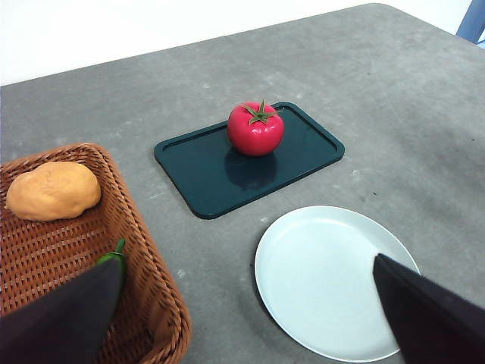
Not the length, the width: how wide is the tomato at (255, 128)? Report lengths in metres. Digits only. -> 0.08
